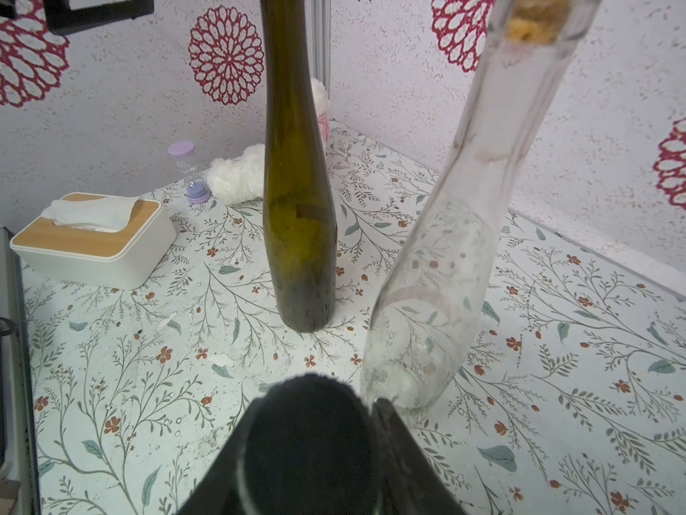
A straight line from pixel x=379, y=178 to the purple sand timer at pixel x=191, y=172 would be 15 inches long.
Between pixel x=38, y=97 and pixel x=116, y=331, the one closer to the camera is pixel x=116, y=331.
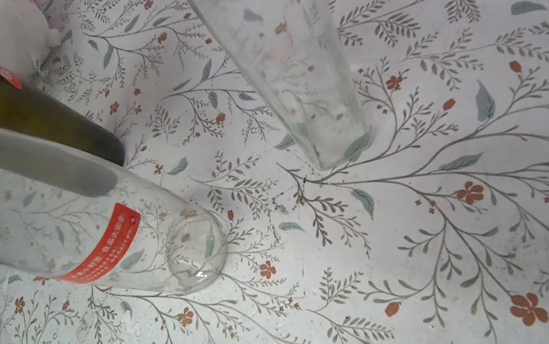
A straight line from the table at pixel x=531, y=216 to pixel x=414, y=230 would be 3 inches long.
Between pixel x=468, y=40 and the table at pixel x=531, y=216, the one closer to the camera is the table at pixel x=531, y=216.
